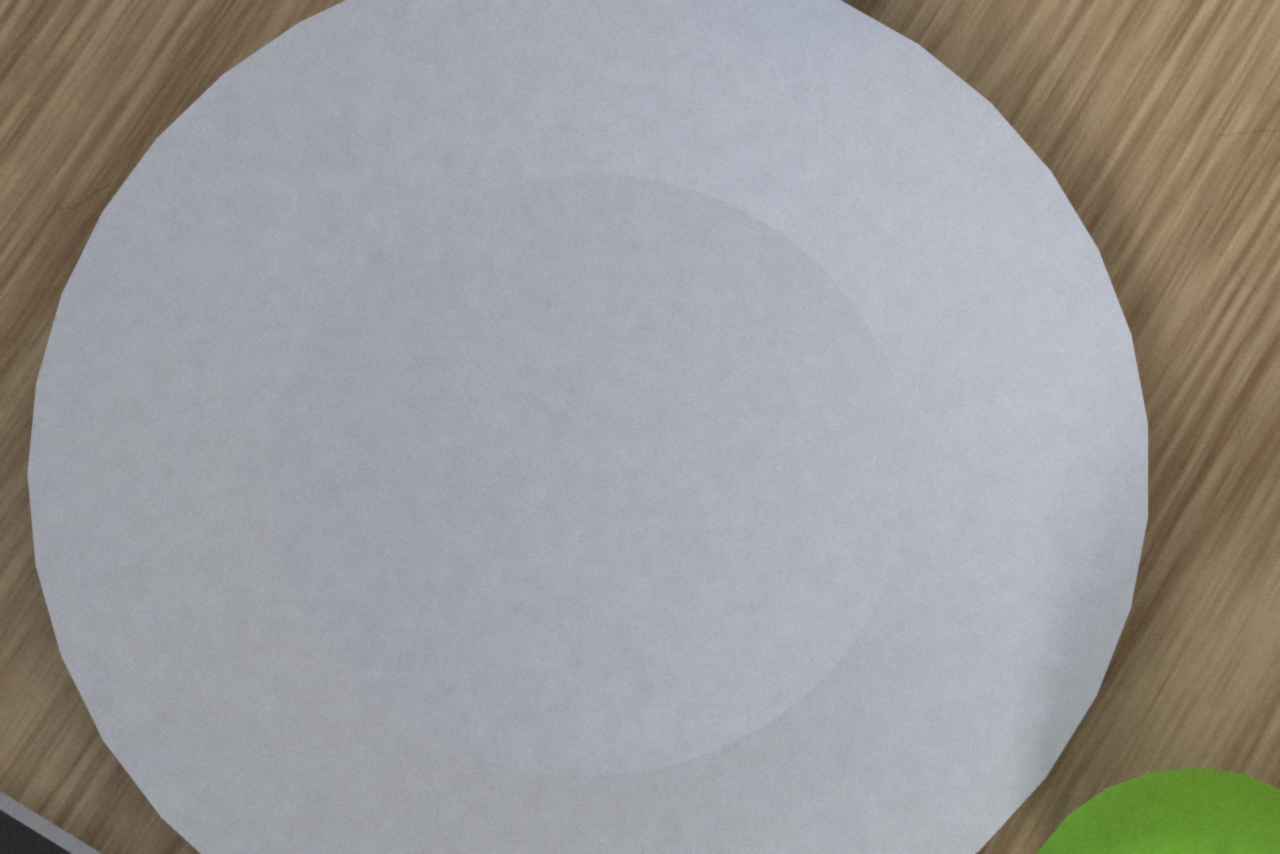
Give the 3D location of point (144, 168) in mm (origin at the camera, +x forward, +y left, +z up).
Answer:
(1021, 118, 61)

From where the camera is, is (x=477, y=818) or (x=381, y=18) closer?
(x=477, y=818)

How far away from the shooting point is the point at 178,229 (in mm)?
1018

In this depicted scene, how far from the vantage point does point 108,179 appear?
1.037 m

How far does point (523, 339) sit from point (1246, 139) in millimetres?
182

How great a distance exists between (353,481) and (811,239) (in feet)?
0.406

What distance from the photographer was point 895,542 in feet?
3.283

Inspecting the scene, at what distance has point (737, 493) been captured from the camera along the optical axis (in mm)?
1005

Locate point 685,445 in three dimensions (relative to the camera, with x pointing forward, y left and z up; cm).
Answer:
(100.9, -1.1, -0.4)

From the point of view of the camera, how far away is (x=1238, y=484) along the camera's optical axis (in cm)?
101.0

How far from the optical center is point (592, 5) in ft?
3.405

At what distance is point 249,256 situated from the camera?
1.019 metres

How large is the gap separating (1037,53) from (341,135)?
171 millimetres

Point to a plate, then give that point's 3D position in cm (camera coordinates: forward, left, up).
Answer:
[589,442], at (100.9, 1.2, -0.4)

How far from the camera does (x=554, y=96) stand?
103.4 cm
